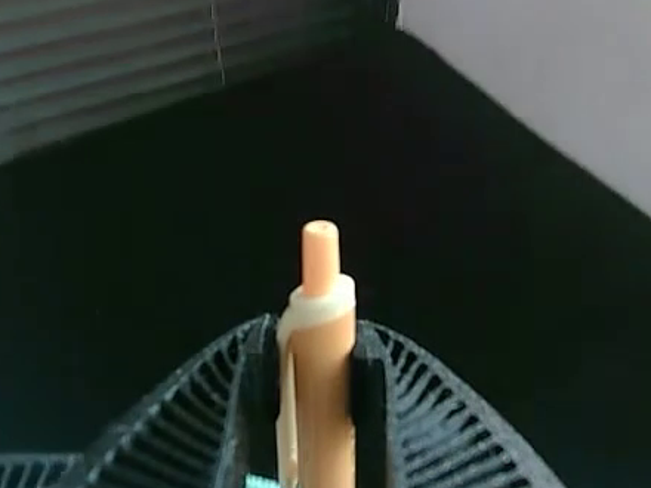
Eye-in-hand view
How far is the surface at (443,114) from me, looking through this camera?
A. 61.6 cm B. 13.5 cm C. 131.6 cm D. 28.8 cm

A

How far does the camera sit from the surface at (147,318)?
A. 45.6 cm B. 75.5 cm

A

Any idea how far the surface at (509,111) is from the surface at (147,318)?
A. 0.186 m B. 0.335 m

B

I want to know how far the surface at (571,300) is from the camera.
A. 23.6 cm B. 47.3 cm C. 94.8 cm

B

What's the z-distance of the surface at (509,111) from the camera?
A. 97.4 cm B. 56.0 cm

B

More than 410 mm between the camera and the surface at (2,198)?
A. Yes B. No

A

